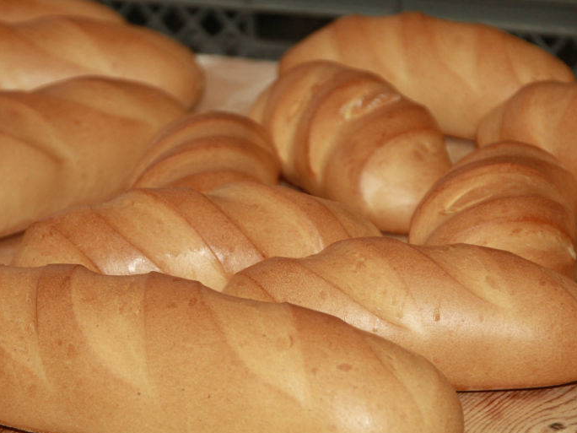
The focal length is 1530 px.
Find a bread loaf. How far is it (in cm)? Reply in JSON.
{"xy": [190, 232], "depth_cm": 104.3}
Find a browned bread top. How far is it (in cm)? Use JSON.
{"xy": [434, 62], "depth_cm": 131.4}
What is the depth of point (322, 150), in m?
1.209
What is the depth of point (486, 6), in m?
1.445
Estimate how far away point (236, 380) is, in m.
0.910
